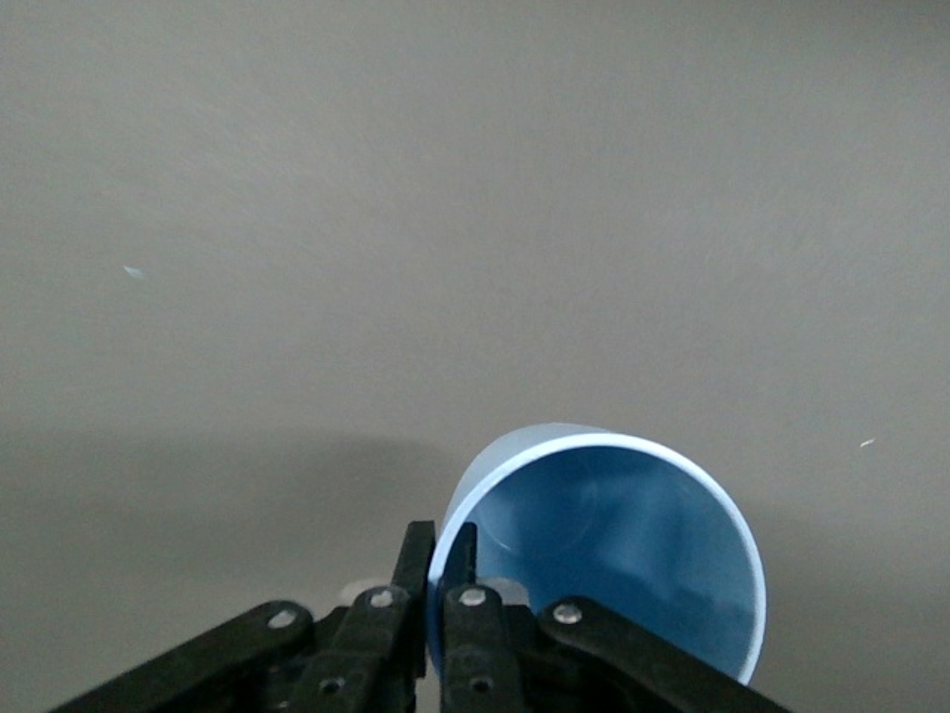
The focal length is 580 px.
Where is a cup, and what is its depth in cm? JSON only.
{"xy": [585, 511], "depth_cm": 21.2}
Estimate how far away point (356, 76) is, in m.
0.330
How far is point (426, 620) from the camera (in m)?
0.132
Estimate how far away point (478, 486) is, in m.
0.132
